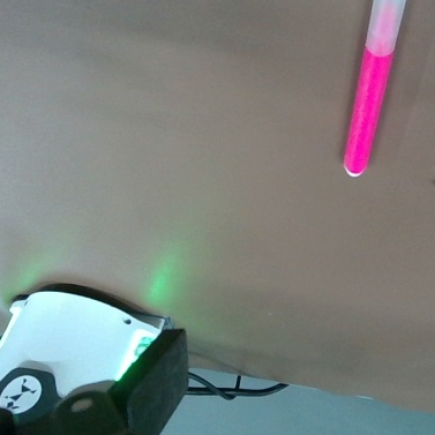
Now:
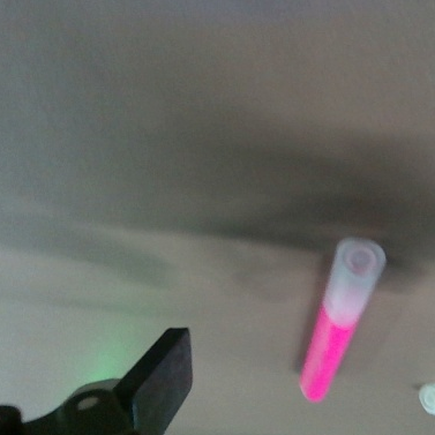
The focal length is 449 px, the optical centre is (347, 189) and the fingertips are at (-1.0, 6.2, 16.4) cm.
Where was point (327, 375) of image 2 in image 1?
[368, 129]
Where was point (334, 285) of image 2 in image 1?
[374, 14]
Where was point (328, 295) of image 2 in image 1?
[370, 31]
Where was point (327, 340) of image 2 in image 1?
[368, 78]
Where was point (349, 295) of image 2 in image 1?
[386, 13]
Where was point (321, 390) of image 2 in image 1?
[363, 154]
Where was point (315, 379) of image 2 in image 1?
[358, 135]
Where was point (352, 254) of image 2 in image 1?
out of view
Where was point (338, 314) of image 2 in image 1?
[377, 43]
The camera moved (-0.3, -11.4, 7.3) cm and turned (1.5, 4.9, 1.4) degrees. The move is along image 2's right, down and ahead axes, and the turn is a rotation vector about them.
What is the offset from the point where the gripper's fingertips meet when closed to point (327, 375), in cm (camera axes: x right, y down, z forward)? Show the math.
In image 1: (368, 129)
Lens distortion: small
Without the rotation = (368, 129) rotated by (-1.5, -4.9, -1.4) degrees = (328, 141)
Shift in y = 141 - 375 = -234 px
Pixels from centre = 141 - 189 = -48 px
Depth = (focal length × move down - pixels from centre × move ahead) / shift = (449 × (-11.4) - (-48) × 7.3) / (-234) = (-5118.6 - (-350.4)) / (-234) = -4768.2 / (-234) = 20.4 cm
Right of the camera = (x - centre x) × depth / focal length = (327 - 347) × 20.4 / 449 = -0.9 cm
Down from the camera = (y - centre y) × depth / focal length = (375 - 189) × 20.4 / 449 = 8.5 cm
Offset = (right, down, depth) - fingertips = (-0.9, 8.5, 20.4) - (-1.0, 6.2, 16.4) = (0.1, 2.3, 4.0) cm
Would closing now pinch that exact spot? no
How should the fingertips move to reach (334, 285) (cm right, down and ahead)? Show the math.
In image 1: (374, 14)
Lens distortion: small
Without the rotation = (374, 14) rotated by (-1.5, -4.9, -1.4) degrees = (331, 27)
Shift in y = 27 - 285 = -258 px
Pixels from centre = 27 - 189 = -162 px
Depth = (focal length × move down - pixels from centre × move ahead) / shift = (449 × (-11.4) - (-162) × 7.3) / (-258) = (-5118.6 - (-1182.6)) / (-258) = -3936 / (-258) = 15.3 cm
Right of the camera = (x - centre x) × depth / focal length = (334 - 347) × 15.3 / 449 = -0.4 cm
Down from the camera = (y - centre y) × depth / focal length = (285 - 189) × 15.3 / 449 = 3.3 cm
Offset = (right, down, depth) - fingertips = (-0.4, 3.3, 15.3) - (-1.0, 6.2, 16.4) = (0.6, -2.9, -1.1) cm
Would closing now pinch that exact spot? no
